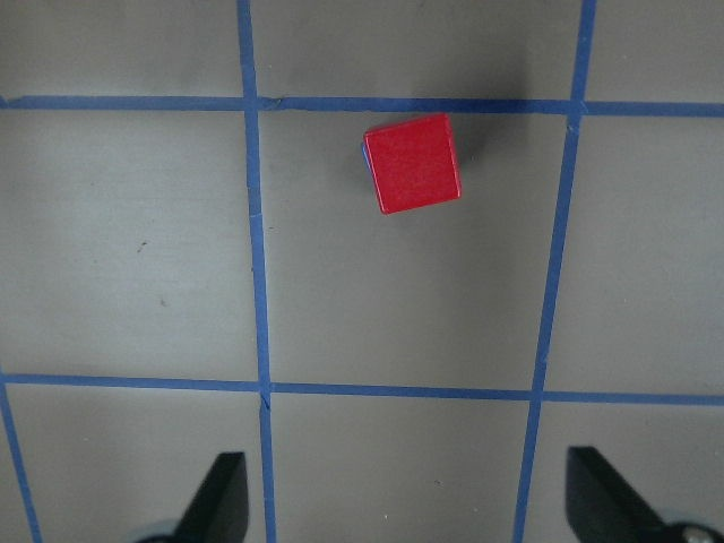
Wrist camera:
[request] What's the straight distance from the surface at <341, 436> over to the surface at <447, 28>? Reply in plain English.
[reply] It's about 34.8 cm.
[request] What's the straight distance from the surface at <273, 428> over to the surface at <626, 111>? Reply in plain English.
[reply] It's about 38.9 cm.
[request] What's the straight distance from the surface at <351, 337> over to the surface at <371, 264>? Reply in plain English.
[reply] It's about 6.8 cm.
